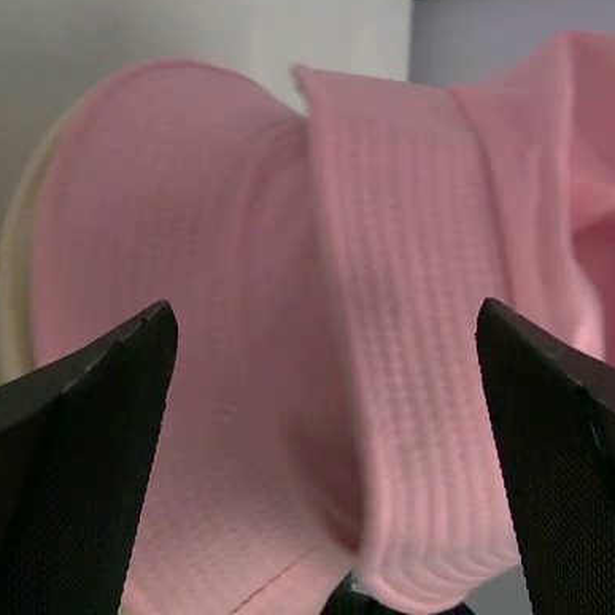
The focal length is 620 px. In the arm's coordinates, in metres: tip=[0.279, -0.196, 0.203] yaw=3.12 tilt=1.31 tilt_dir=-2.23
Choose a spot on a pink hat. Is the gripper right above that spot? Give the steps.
Pink hat: pixel (328, 250)
Spot straight below the gripper: (40, 300)
Error right in the image: about 0.020 m
Error up in the image: about 0.014 m
Image right, in the arm's axes = (cos(yaw), sin(yaw)) = (cos(3.12), sin(3.12)) = (-1.000, 0.022)
Image up, in the arm's axes = (-sin(yaw), cos(yaw)) = (-0.022, -1.000)
Move = error right * image right + error up * image up = 0.020 * (-1.000, 0.022) + 0.014 * (-0.022, -1.000) = (-0.020, -0.014) m
New position = tip + move = (0.279, -0.196) + (-0.020, -0.014) = (0.259, -0.210) m
Distance to move = sqrt((-0.020)^2 + (-0.014)^2) = 0.024 m
Lined up (within 0.02 m)? 0.024 >= 0.02, so no
